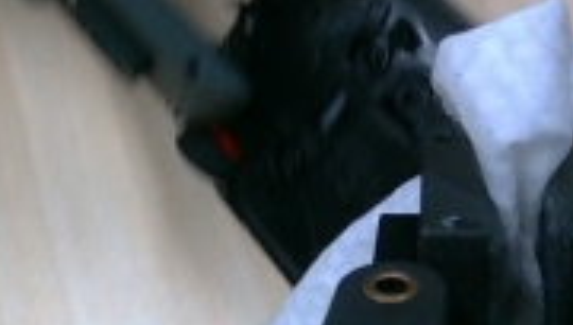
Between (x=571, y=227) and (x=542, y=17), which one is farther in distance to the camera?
(x=542, y=17)

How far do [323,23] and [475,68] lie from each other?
6.9 centimetres

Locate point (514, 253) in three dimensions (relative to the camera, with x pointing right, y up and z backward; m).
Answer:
(0.029, -0.012, -0.085)

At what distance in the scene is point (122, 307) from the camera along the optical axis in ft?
0.573

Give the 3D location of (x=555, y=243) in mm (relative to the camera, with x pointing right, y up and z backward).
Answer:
(30, -9, -73)

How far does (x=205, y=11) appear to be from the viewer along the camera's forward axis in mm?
234

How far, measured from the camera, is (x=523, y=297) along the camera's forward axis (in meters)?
0.084

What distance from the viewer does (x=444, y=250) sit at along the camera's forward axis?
73 mm

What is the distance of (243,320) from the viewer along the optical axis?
0.547 ft

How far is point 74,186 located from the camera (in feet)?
0.653

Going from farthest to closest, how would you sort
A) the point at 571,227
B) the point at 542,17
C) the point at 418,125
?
the point at 418,125, the point at 542,17, the point at 571,227

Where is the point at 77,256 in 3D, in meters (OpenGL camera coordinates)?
(-0.050, -0.023, -0.186)

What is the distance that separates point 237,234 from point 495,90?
0.104 metres

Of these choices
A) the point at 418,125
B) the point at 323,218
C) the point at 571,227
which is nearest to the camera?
the point at 571,227

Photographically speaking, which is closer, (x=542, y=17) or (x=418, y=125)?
(x=542, y=17)

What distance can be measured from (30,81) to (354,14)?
0.117 metres

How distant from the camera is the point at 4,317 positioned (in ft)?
0.587

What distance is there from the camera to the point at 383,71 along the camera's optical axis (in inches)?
5.70

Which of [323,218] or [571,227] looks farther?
[323,218]

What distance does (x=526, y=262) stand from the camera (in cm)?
8.4

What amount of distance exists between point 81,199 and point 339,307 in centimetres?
14.1

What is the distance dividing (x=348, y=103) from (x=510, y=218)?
6.9cm

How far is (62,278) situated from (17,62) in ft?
0.270
